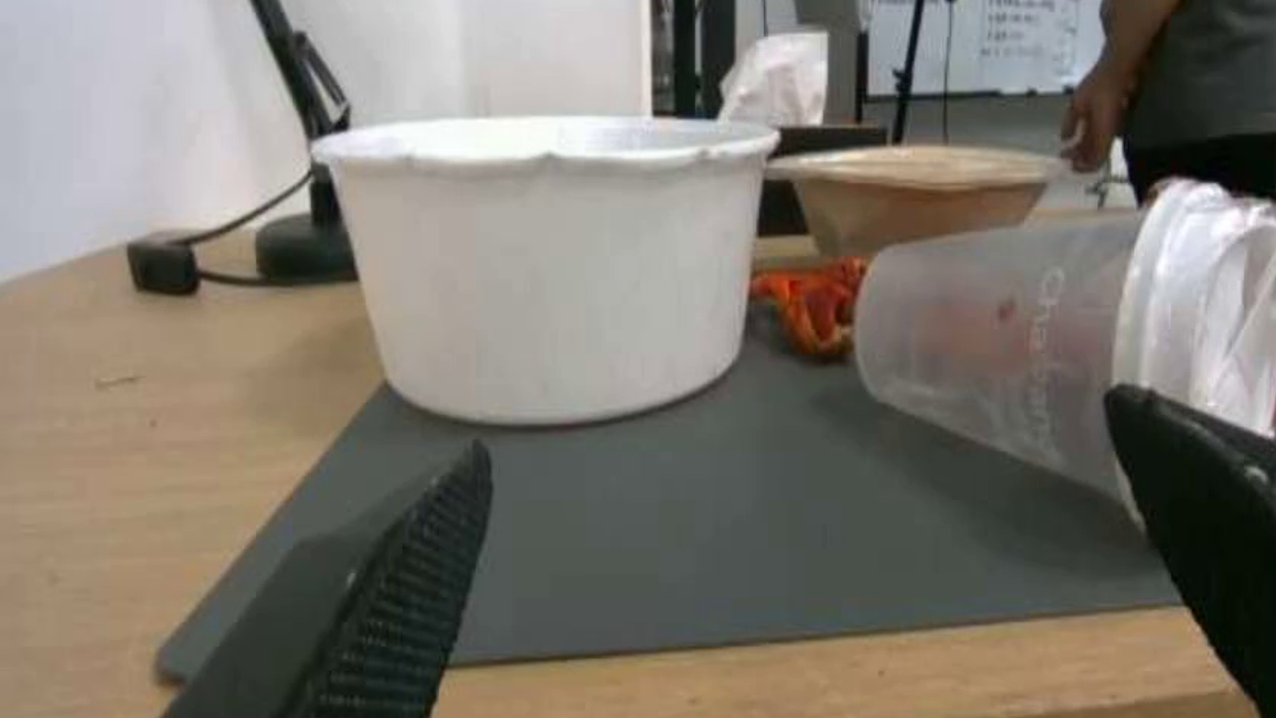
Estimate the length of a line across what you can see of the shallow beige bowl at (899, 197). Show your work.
Physical size ≈ 16.1 cm
Edges: (802, 207), (1046, 184)
Apparent size = √((1046 − 802)² + (207 − 184)²) = 245 px
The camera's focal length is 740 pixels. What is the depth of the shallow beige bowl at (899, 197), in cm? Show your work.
Distance = focal length × physical size / apparent size = 740 × 16.1 / 245 = 48.6 cm
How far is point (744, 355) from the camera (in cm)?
40.8
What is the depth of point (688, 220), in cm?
31.8
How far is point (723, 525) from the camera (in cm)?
26.2
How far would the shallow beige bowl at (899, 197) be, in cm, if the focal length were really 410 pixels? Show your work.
Distance = focal length × physical size / apparent size = 410 × 16.1 / 245 = 26.9 cm
